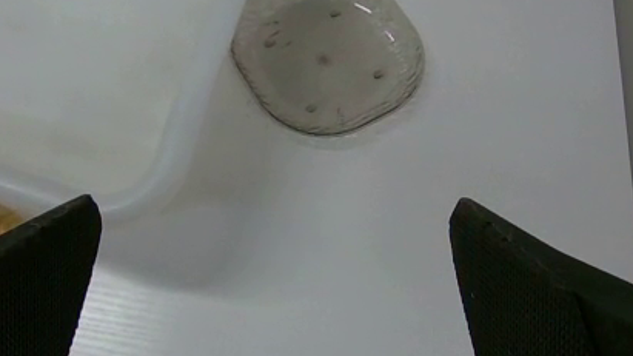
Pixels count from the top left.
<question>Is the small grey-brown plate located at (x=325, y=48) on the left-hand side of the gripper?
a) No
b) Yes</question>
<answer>a) No</answer>
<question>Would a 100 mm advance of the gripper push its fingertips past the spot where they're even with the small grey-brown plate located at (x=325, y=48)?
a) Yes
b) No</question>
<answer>b) No</answer>
